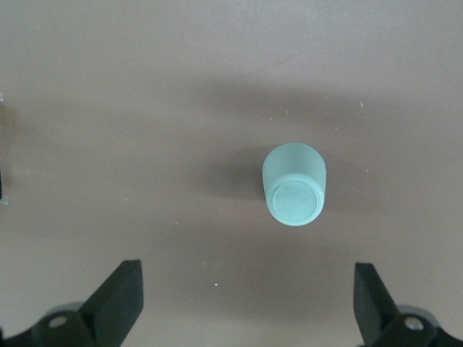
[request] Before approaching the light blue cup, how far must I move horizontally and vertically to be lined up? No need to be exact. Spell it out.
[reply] three centimetres to the right / one centimetre up
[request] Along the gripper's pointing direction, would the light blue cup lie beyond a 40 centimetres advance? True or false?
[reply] false
